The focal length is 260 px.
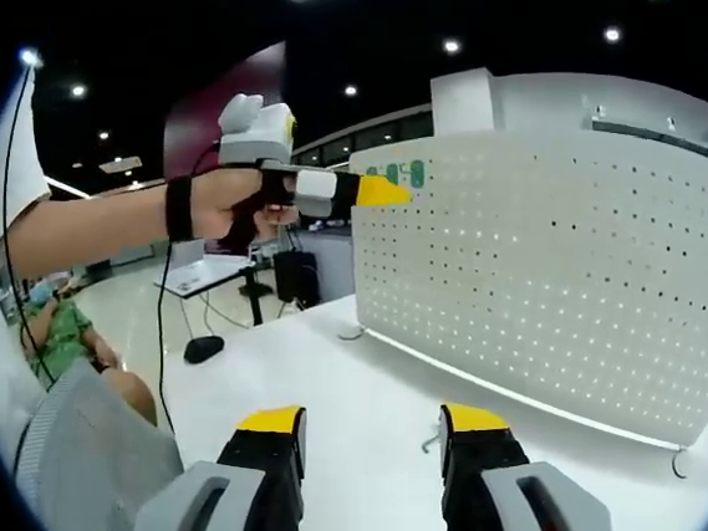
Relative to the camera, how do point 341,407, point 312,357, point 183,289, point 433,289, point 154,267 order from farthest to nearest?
point 154,267 → point 183,289 → point 312,357 → point 433,289 → point 341,407

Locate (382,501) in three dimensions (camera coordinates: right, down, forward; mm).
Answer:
(24, 234, 181)

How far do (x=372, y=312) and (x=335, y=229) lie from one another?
2.526 metres

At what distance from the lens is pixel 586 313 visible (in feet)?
0.702

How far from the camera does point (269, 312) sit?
264.4 centimetres

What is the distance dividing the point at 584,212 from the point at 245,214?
0.356 meters

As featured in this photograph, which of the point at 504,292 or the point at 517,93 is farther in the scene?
the point at 517,93

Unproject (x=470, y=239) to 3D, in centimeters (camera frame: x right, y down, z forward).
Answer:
(15.8, -3.7, 33.2)

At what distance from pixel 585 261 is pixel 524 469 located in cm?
27.8

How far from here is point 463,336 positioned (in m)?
0.366

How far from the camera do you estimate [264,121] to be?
207 mm

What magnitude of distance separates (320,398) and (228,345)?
281mm

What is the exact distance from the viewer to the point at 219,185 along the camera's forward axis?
0.205 m

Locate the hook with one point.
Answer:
(433, 439)

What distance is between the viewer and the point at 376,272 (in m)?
0.497

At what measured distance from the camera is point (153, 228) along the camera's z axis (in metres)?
0.199

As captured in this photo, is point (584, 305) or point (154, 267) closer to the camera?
point (584, 305)

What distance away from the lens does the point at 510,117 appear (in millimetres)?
2063
